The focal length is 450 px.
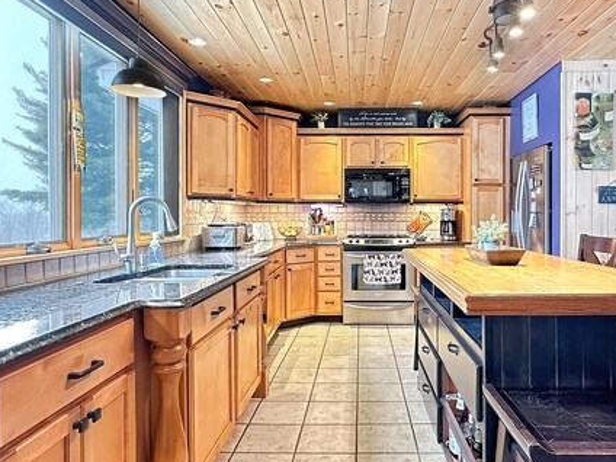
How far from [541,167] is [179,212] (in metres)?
3.22

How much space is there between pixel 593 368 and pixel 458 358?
0.46 m

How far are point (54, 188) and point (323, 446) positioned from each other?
6.20ft

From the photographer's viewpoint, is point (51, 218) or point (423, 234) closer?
point (51, 218)

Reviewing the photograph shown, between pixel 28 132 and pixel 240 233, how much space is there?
209 centimetres

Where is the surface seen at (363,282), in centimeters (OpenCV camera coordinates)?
(65, 58, 495)

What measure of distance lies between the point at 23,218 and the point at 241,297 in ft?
3.47

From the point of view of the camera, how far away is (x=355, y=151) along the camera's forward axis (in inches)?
211

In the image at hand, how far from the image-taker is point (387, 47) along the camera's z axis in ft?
11.1

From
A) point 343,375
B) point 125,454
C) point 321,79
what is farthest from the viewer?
point 321,79

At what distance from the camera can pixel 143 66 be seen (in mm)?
2366

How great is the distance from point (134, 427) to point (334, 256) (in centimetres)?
367

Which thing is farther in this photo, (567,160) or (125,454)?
(567,160)

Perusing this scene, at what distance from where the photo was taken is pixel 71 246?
2433mm

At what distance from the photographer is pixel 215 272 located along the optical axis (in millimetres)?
2580

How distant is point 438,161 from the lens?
17.1 feet

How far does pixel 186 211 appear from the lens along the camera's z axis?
12.8 ft

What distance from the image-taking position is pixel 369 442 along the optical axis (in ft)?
7.63

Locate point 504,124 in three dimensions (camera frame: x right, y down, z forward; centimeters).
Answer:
(227, -122, 490)

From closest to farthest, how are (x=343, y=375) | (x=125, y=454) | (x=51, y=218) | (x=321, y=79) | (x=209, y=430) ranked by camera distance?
(x=125, y=454), (x=209, y=430), (x=51, y=218), (x=343, y=375), (x=321, y=79)

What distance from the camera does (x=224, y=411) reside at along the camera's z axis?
2.21 metres

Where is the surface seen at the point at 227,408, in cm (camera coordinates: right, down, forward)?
(-39, 88, 226)

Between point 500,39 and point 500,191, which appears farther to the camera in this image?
point 500,191
